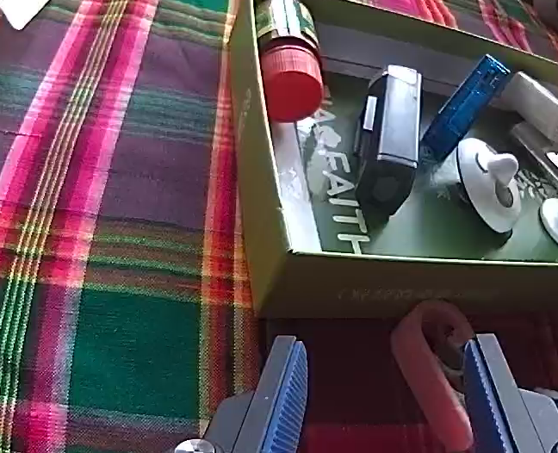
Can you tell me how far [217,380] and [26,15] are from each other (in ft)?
0.544

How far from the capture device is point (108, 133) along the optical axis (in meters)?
0.192

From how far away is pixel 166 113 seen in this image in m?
0.207

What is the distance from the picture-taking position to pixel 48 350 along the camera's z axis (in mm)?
139

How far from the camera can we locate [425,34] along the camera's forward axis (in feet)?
0.825

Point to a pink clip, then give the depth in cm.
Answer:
(435, 387), 15.2 cm

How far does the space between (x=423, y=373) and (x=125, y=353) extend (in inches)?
3.52

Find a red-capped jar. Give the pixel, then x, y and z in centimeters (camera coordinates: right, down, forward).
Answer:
(290, 64), at (0.3, -6.2, 19.6)

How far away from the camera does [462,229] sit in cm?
21.2

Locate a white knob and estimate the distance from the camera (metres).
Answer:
(491,180), 0.203 metres

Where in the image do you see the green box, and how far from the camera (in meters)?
(469, 288), 0.163 meters

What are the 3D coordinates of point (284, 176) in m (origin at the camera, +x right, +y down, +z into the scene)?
(0.002, -0.019, 0.201)

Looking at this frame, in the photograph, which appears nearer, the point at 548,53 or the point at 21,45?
the point at 21,45

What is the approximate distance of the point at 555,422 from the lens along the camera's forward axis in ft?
0.264

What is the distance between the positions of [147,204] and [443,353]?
111 millimetres

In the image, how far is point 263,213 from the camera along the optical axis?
0.512ft

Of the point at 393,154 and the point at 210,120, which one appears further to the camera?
the point at 210,120

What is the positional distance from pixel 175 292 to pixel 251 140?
0.186 ft

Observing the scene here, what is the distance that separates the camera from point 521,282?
0.166m

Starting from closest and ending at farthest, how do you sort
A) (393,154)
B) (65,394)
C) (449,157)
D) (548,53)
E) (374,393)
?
(65,394), (374,393), (393,154), (449,157), (548,53)

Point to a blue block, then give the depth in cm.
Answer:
(465, 107), 22.8 cm

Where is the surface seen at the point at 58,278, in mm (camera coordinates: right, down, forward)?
(-68, 16, 153)
